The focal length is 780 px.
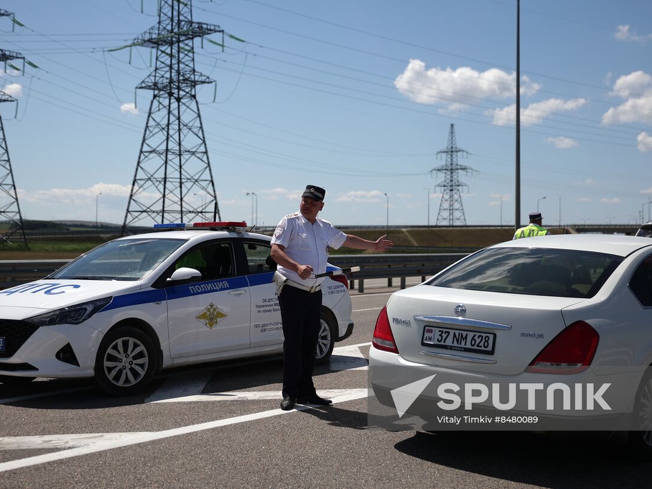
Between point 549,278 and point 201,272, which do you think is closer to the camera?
point 549,278

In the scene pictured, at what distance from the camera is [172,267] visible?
7570 mm

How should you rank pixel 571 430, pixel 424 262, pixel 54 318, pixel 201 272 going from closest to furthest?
pixel 571 430, pixel 54 318, pixel 201 272, pixel 424 262

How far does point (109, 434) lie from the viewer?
556 centimetres

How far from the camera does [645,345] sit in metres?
4.79

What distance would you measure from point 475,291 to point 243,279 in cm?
340

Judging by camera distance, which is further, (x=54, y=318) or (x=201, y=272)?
(x=201, y=272)

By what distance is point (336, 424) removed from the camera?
593 cm

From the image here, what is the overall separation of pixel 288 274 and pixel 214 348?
166 cm

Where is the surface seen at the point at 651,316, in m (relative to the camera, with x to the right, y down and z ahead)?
(2.10, 0.46, 4.98)

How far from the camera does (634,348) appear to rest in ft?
15.4

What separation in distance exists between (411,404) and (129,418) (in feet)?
7.71

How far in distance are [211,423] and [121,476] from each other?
1.39 metres

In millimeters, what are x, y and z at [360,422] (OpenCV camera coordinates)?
(264, 1374, 5993)

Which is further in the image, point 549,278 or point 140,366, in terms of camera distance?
point 140,366

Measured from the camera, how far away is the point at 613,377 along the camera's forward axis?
14.9ft

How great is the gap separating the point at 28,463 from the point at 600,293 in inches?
146

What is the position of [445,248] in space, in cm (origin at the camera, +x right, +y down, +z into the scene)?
(904, 32, 5871)

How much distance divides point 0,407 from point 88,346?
84 centimetres

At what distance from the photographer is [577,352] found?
14.7ft

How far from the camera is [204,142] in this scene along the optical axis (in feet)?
156

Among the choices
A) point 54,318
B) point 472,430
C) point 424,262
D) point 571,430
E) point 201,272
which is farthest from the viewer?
point 424,262

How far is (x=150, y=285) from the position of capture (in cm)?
730
